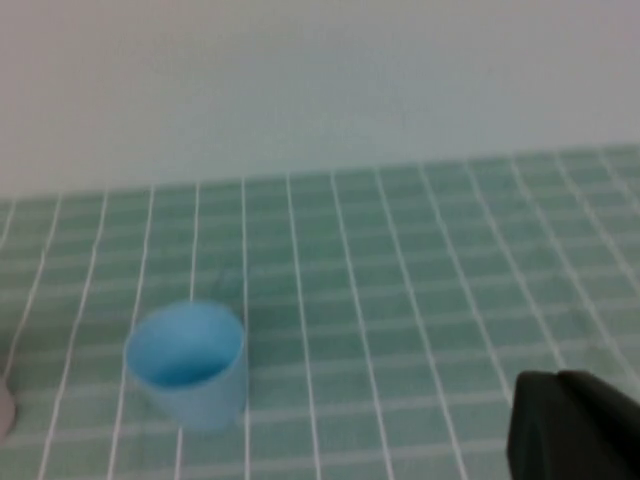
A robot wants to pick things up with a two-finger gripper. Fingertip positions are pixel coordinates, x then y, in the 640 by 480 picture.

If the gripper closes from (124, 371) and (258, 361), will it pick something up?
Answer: Yes

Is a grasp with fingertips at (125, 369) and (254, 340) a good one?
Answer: Yes

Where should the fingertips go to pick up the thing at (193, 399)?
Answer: [[124, 384], [255, 340]]

